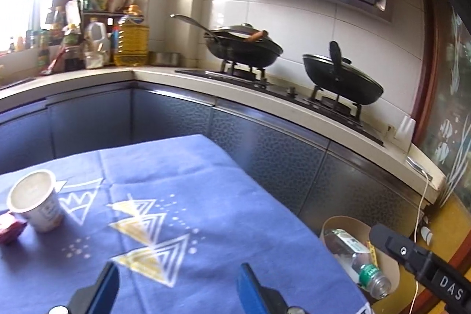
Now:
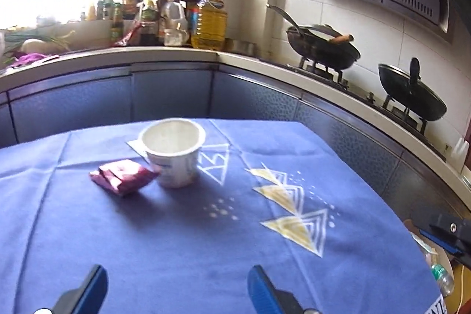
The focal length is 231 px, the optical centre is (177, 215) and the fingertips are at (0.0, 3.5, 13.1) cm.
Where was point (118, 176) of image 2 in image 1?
out of view
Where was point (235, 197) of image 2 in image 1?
[91, 235]
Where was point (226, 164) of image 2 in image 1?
[91, 202]
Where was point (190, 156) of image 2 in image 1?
[42, 207]
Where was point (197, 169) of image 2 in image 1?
[64, 211]
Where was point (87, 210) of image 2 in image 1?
out of view
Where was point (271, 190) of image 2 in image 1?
[126, 223]
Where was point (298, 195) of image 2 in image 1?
[155, 225]
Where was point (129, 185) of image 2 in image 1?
[4, 237]
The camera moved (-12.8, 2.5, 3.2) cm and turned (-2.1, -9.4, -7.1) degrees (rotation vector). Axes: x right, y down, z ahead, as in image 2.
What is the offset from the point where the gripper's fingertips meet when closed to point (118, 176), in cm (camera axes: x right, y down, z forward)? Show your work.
In image 1: out of view, so can't triangulate
Estimated depth: about 22.6 cm
Right of the camera: about -6.0 cm
Down from the camera: about -3.9 cm
From the fingertips = (right, down, depth) - fingertips = (-6.0, -3.9, 22.6) - (0.0, 3.5, 13.1) = (-6.0, -7.4, 9.5) cm
Between the fingers? no
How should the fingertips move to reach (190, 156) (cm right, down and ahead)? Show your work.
In image 1: (42, 207)
Lens distortion: too large to triangulate
Estimated depth: about 22.3 cm
Right of the camera = (x - centre x) * depth / focal length = (190 - 177) * 22.3 / 231 = 1.3 cm
Down from the camera = (y - centre y) * depth / focal length = (156 - 215) * 22.3 / 231 = -5.7 cm
From the fingertips = (right, down, depth) - fingertips = (1.3, -5.7, 22.3) - (0.0, 3.5, 13.1) = (1.3, -9.2, 9.2) cm
Between the fingers? no
